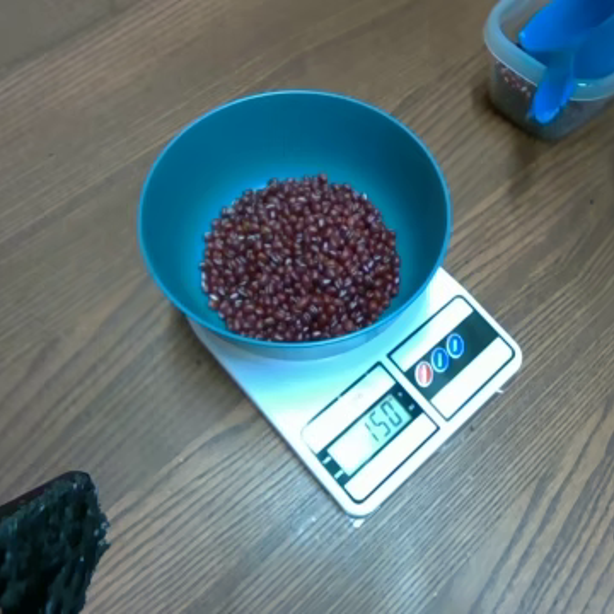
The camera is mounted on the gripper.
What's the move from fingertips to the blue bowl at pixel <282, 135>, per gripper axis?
5.9 centimeters left; 1.6 centimeters up; 29.5 centimeters forward

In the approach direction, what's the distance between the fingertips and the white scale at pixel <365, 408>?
Roughly 20.4 centimeters

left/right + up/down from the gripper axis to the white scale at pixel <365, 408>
0.5 centimeters left; 13.0 centimeters down

